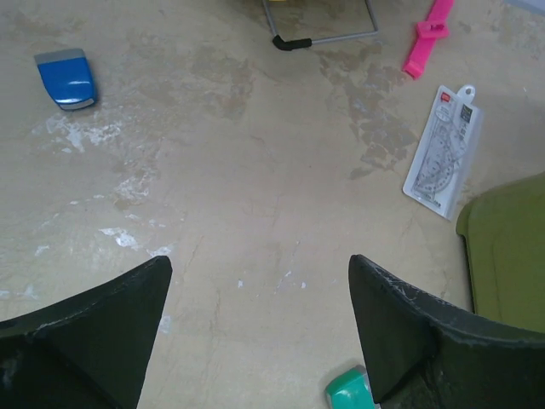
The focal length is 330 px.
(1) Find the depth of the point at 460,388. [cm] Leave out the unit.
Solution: 6.1
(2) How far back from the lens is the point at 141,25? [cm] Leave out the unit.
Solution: 36.2
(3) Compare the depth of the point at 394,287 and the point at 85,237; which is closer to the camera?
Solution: point at 394,287
